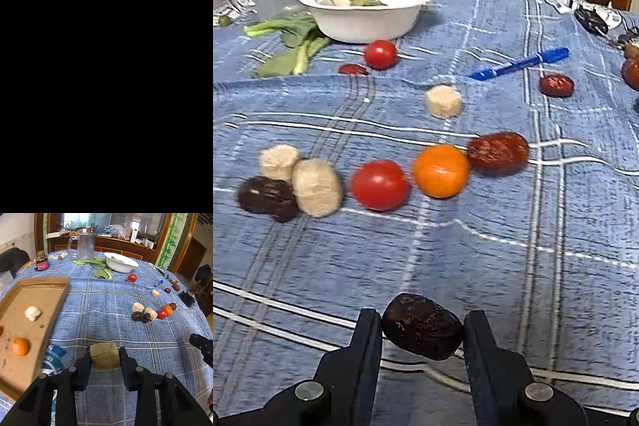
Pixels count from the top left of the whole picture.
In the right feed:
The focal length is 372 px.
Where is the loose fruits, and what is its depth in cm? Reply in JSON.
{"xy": [381, 181], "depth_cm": 20.6}
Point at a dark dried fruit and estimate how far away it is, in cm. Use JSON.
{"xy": [422, 326], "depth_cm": 11.4}
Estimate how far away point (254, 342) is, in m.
0.170
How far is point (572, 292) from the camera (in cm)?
17.8
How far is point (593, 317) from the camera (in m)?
0.168
